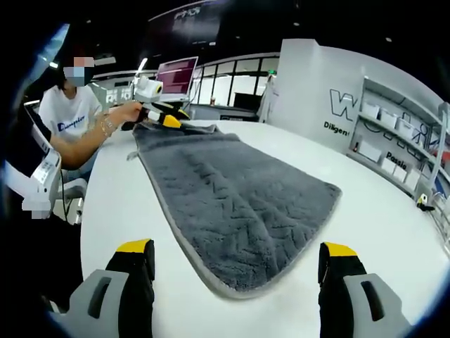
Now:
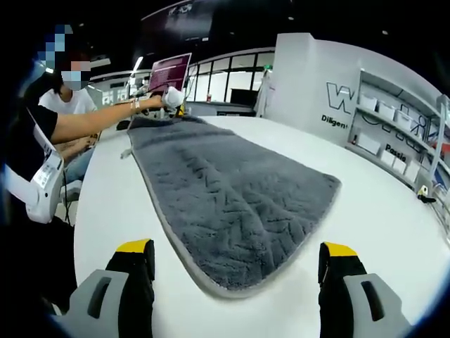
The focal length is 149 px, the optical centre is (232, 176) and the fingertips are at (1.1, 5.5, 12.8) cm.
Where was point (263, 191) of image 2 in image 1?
[267, 198]
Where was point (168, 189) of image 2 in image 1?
[176, 193]
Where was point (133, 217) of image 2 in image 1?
[142, 221]
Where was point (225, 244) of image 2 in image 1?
[233, 248]
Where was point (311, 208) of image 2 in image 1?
[312, 216]
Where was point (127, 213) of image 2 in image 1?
[136, 215]
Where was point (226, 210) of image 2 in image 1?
[233, 217]
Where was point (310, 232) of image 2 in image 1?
[311, 238]
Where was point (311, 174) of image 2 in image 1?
[313, 182]
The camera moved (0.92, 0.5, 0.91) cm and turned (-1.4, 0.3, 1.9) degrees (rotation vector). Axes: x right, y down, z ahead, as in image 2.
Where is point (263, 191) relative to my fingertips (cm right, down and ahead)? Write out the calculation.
In image 1: (267, 198)
Lens distortion: small
With the camera's turn undone = (267, 198) rotated by (1.4, -0.3, -1.9) degrees = (267, 193)
Parallax in x = 267 - 263 = 4 px, too small to triangulate
Estimated depth ≈ 21.3 cm
Right of the camera = (x - centre x) · depth / focal length = (263 - 232) · 21.3 / 149 = 4.4 cm
Down from the camera = (y - centre y) · depth / focal length = (191 - 176) · 21.3 / 149 = 2.1 cm
From the fingertips = (right, down, depth) - fingertips = (4.4, 2.1, 21.3) - (1.1, 5.5, 12.8) = (3.3, -3.4, 8.5) cm
Between the fingers? no
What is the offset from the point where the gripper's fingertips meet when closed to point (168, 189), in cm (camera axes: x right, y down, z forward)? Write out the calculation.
In image 1: (176, 193)
Lens distortion: small
With the camera's turn undone = (176, 193) rotated by (1.4, -0.3, -1.9) degrees = (176, 191)
Parallax in x = 176 - 168 = 8 px, too small to triangulate
Estimated depth ≈ 19.3 cm
Right of the camera ≈ -8.9 cm
Down from the camera ≈ 1.8 cm
From the fingertips = (right, down, depth) - fingertips = (-8.9, 1.8, 19.3) - (1.1, 5.5, 12.8) = (-10.0, -3.7, 6.5) cm
Between the fingers? no
